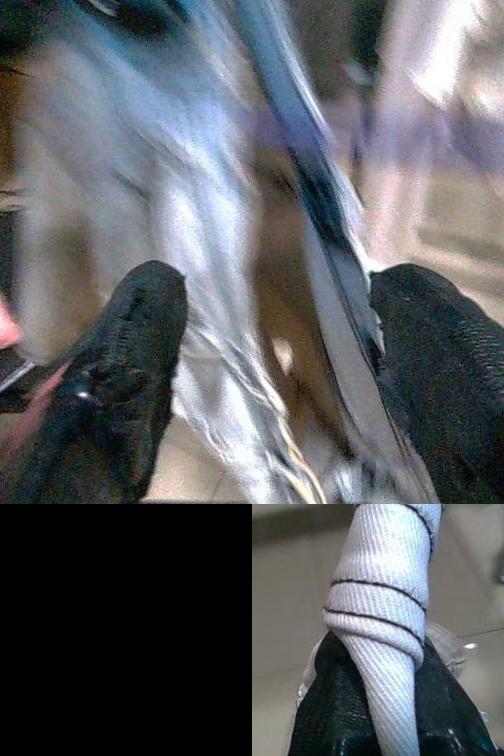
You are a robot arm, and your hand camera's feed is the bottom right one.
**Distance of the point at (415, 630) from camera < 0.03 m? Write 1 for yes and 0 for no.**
0

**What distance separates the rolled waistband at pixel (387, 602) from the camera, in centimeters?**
6.5

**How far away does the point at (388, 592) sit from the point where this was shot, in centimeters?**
6.5

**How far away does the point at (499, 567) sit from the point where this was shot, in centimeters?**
115.0

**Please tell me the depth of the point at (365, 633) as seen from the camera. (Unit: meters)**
0.063

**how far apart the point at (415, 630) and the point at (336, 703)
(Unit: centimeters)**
2.0

